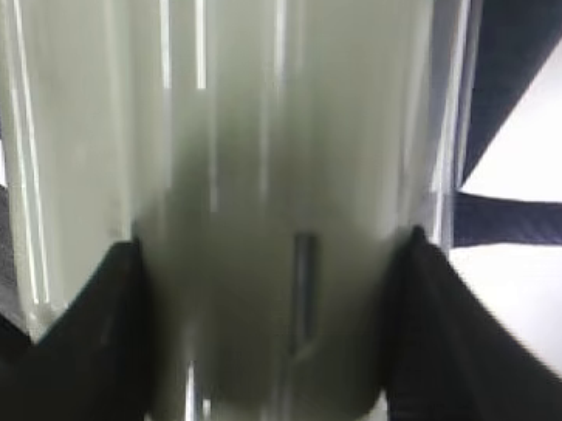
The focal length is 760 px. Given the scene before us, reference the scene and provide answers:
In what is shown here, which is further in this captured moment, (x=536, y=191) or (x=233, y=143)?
(x=536, y=191)

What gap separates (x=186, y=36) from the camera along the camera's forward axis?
0.09m

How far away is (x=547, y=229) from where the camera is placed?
295 millimetres

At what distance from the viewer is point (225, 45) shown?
0.09m

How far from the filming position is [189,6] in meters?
0.09

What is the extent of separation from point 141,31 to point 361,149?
0.03m

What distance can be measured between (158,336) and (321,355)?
0.075ft

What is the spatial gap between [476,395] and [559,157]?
223 millimetres

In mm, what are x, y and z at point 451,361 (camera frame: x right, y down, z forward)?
(19, 16, 86)

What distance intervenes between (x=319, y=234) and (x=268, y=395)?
0.03m

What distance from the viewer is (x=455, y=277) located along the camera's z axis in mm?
104

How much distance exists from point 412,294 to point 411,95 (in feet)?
0.09

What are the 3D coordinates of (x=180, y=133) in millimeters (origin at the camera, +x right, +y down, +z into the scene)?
(-13, -10, 97)

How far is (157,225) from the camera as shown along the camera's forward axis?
4.05 inches

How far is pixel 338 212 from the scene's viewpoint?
9.9cm

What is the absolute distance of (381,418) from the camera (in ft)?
0.40

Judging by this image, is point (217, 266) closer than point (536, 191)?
Yes

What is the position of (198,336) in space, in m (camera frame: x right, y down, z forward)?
(-0.011, 0.017, 0.105)

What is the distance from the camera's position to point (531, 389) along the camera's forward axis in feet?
0.26

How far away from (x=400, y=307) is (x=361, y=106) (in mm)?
29
